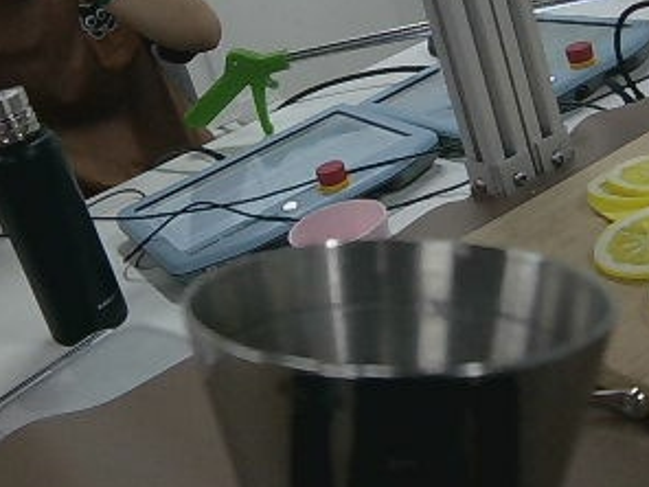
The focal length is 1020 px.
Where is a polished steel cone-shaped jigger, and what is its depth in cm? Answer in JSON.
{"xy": [402, 384], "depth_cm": 14.6}
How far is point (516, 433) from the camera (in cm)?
15.2
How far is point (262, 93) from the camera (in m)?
1.257
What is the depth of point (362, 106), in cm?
116.6
